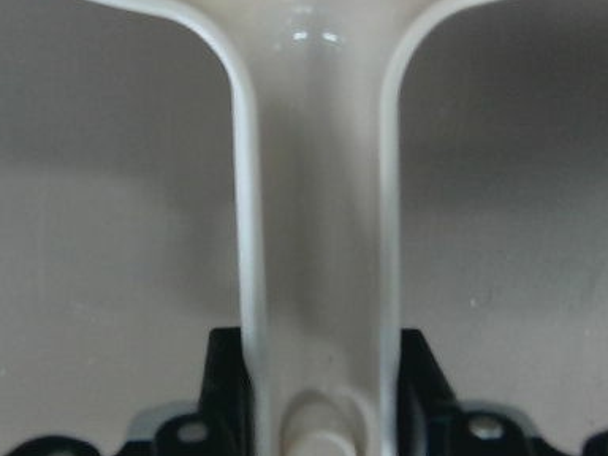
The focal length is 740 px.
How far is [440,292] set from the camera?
23.2cm

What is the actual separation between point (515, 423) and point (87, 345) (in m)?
0.152

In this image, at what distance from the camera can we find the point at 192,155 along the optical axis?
0.208 m

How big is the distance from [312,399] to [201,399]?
3.9cm

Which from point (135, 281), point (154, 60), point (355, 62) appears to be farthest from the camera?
point (135, 281)

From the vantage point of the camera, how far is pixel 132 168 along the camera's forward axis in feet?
0.682

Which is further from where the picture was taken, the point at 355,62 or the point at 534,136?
the point at 534,136

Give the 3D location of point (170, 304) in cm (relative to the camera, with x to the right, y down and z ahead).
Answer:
(-4.1, 2.3, 22.7)

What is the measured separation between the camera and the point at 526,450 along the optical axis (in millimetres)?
108

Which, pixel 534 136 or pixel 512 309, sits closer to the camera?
pixel 534 136

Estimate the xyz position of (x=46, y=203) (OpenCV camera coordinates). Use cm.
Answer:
(-7.4, -0.7, 21.0)

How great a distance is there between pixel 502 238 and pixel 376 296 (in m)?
0.088

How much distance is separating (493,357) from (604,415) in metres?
0.047

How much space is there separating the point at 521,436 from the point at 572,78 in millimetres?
127

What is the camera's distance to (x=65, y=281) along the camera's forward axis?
0.221 meters

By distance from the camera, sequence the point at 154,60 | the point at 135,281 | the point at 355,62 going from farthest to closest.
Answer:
1. the point at 135,281
2. the point at 154,60
3. the point at 355,62

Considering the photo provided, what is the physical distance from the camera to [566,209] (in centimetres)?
22.4

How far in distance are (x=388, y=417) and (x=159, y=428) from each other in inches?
2.17

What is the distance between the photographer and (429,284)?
0.231 meters

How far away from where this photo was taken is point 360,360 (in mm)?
156

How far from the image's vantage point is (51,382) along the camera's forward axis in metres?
0.235

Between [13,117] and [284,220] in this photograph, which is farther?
[13,117]

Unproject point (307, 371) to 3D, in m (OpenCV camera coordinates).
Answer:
(0.001, 0.031, 0.160)
